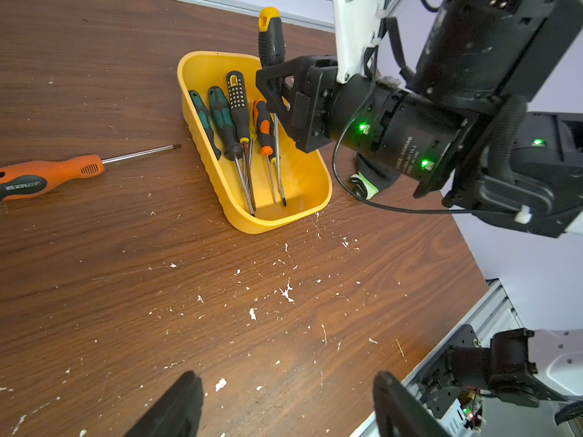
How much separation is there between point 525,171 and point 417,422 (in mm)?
171

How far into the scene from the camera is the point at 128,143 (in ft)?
1.04

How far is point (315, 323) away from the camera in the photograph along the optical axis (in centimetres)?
35.1

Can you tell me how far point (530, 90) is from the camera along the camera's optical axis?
0.498 ft

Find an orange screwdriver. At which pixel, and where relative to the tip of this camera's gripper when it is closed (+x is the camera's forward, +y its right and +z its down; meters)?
(40, 177), offset (0.147, -0.245, -0.094)

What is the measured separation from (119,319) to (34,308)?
0.232ft

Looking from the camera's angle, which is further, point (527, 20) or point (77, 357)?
point (77, 357)

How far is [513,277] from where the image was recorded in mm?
609

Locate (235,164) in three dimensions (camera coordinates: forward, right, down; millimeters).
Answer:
(377, -86, -75)

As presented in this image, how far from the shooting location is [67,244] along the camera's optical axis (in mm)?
248

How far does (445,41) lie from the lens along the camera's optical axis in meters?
0.15

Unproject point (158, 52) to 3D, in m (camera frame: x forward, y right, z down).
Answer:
(0.387, -0.204, -0.236)

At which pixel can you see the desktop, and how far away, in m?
(124,302), 0.253 m

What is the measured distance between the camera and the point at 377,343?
1.286ft

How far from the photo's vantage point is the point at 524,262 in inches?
23.17

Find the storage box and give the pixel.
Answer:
(221, 189)

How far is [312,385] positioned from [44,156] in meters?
0.41

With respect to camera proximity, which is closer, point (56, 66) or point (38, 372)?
point (38, 372)

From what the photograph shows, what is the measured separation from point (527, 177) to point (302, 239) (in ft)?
0.89

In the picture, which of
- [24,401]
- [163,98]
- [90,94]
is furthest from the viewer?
[163,98]
